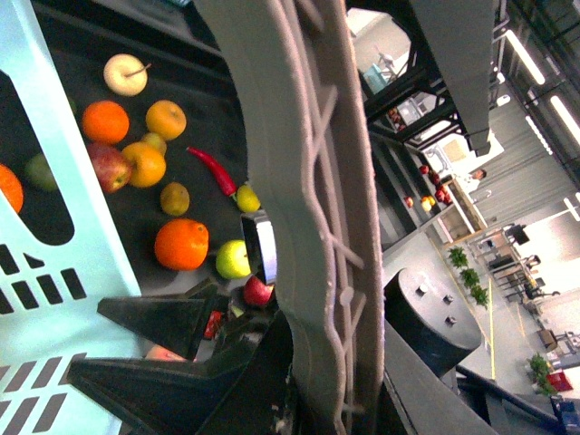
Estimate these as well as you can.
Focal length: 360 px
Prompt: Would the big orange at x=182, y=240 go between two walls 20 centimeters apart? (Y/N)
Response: Y

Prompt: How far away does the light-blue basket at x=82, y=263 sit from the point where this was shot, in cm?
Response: about 21.2 centimeters

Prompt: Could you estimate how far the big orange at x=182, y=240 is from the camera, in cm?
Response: about 61.2 centimeters

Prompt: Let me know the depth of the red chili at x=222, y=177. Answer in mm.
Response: about 869 millimeters

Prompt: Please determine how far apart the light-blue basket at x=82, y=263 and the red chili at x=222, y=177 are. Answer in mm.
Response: about 671 millimeters

